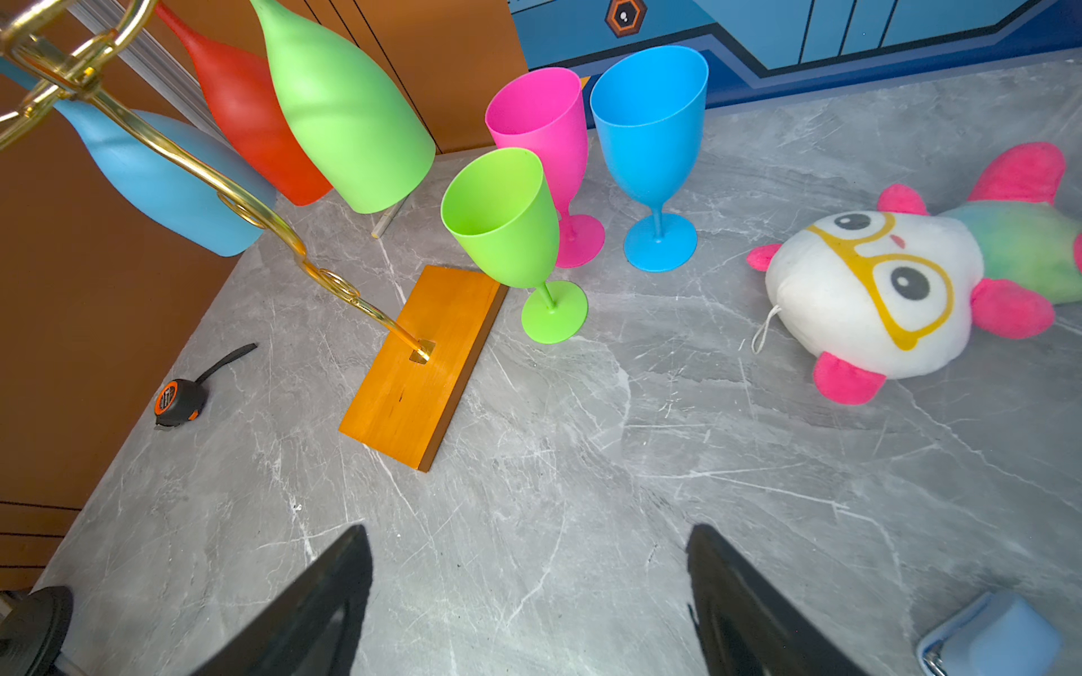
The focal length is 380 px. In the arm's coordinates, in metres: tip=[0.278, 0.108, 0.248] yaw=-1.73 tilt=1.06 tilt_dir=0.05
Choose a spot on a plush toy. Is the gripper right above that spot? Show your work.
Plush toy: at (881, 283)
Spot straight below the gripper: (632, 565)
Gap right in the image ~ 0.187 m
Gap up in the image ~ 0.142 m
Image right, in the arm's axes = (cos(yaw), sin(yaw)) = (cos(-1.73), sin(-1.73)) = (-0.159, -0.987)
Image up, in the arm's axes = (-sin(yaw), cos(yaw)) = (0.987, -0.159)
Move = gap right * image right + gap up * image up = 0.187 * (-0.159, -0.987) + 0.142 * (0.987, -0.159) = (0.110, -0.207) m
Target = tip + move = (0.278, 0.108) + (0.110, -0.207) = (0.388, -0.099) m
Distance to move = sqrt(0.110**2 + (-0.207)**2) = 0.234 m
Lined up (within 0.02 m)? 0.234 >= 0.02, so no
